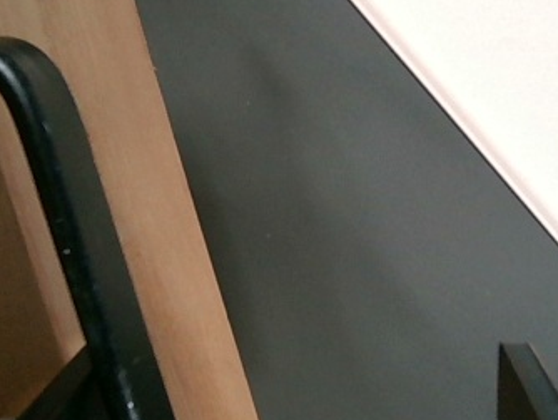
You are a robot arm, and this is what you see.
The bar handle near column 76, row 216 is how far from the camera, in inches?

about 5.1 in

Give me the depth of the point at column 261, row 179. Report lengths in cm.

about 42.3 cm

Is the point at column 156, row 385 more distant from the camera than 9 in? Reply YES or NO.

NO

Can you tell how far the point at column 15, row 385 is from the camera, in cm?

about 15.7 cm

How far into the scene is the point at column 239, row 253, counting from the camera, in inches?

about 17.5 in

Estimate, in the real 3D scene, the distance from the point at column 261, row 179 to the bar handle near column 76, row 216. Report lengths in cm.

about 29.6 cm

